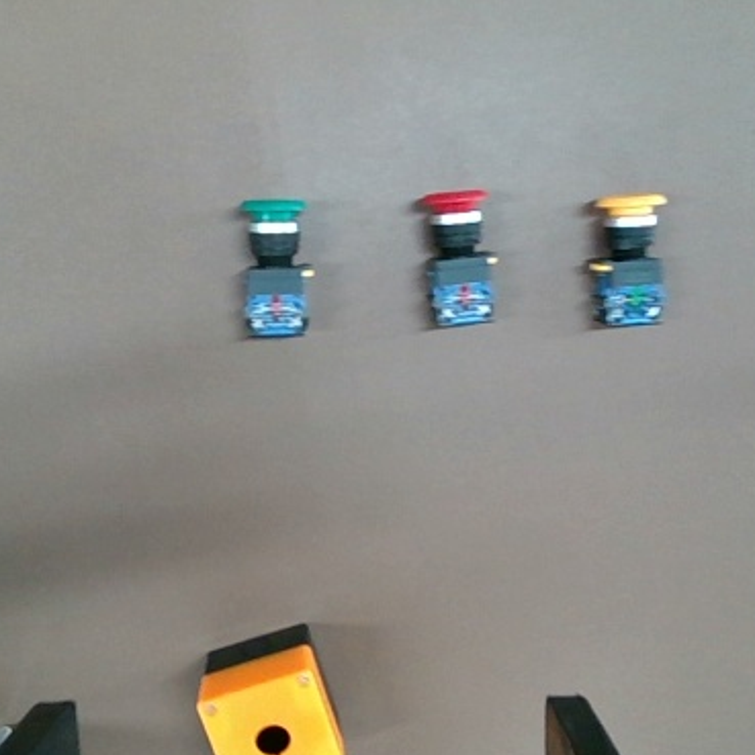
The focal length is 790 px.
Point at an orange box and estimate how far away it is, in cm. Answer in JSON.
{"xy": [269, 713], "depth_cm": 47.2}
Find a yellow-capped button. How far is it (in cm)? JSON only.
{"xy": [631, 258], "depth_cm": 47.7}
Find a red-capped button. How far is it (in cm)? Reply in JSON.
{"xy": [455, 258], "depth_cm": 46.1}
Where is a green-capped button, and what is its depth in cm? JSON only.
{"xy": [273, 258], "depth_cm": 45.8}
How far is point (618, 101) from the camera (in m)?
0.47
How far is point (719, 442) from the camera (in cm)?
52.6
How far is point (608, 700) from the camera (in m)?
0.56
